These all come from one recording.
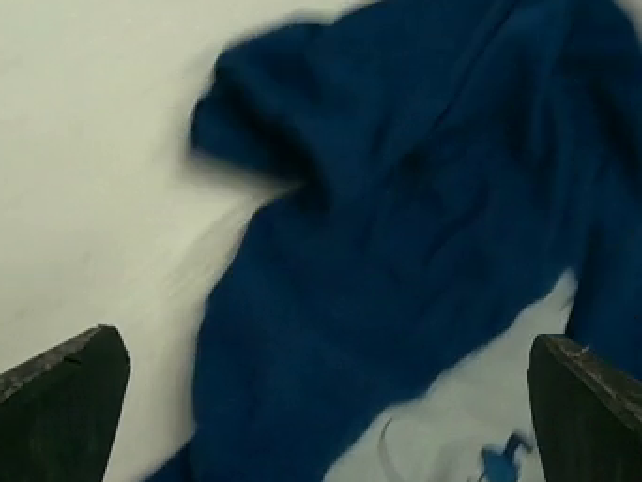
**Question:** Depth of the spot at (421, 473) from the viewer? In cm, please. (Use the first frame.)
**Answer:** 34.3 centimetres

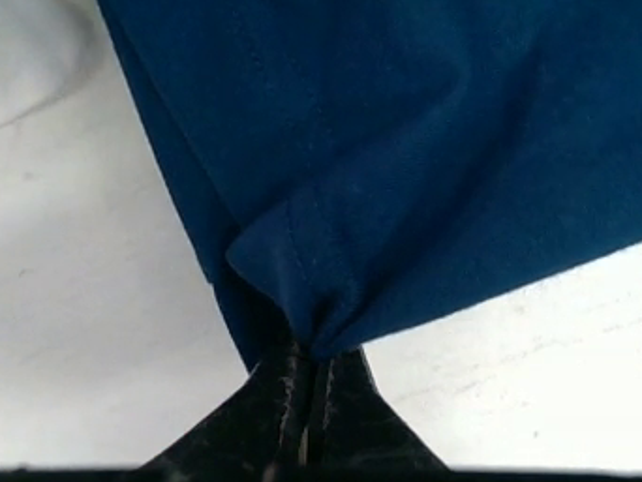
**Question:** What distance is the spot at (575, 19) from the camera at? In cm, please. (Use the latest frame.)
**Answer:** 14.6 centimetres

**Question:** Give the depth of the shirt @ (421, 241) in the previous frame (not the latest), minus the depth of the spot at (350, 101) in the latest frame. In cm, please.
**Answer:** 21.0 centimetres

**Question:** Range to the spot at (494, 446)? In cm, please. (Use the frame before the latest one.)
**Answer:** 35.1 centimetres

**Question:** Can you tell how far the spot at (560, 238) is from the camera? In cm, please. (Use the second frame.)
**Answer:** 15.8 centimetres

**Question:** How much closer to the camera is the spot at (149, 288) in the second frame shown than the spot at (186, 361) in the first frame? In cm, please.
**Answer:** 17.0 centimetres

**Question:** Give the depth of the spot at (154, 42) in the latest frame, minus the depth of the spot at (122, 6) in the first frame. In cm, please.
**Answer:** -22.0 centimetres

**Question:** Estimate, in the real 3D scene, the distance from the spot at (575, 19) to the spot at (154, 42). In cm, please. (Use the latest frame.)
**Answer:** 8.4 centimetres

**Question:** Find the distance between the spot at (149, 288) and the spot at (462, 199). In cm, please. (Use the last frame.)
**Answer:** 7.8 centimetres

